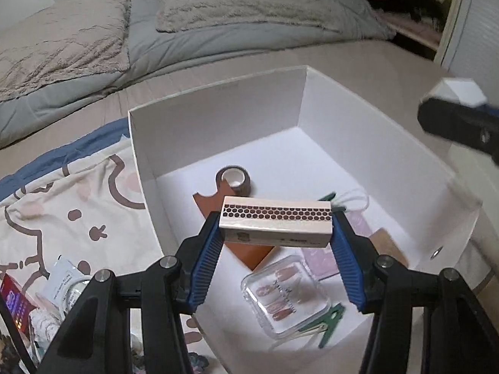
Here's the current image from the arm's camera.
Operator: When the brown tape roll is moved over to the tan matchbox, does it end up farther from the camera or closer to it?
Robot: Closer
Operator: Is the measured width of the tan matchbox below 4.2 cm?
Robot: Yes
